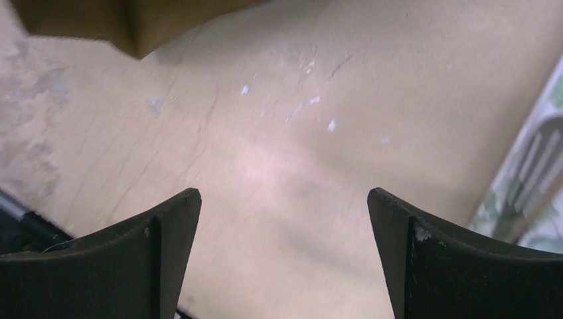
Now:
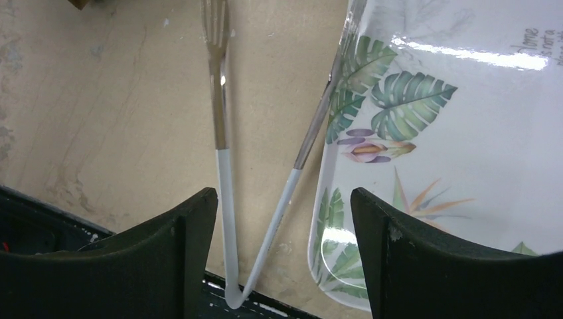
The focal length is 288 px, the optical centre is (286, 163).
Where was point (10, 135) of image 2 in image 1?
[56, 172]
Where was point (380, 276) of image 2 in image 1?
on the gripper
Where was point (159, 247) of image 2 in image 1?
on the gripper
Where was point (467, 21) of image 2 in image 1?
out of view
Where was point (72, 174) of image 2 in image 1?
hidden
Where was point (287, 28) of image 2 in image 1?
[407, 138]
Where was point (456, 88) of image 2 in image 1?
out of view
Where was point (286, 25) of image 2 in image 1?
[407, 134]
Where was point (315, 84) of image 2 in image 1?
hidden
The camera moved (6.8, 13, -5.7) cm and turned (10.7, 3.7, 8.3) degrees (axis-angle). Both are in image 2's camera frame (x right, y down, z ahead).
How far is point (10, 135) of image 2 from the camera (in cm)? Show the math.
Match in image 1: (56, 172)
Lens distortion: too large to triangulate
Depth by eye ~ 32.5 cm
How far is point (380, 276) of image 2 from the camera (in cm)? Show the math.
Match in image 1: it moves with the camera, so can't triangulate
Depth by eye ~ 10.5 cm
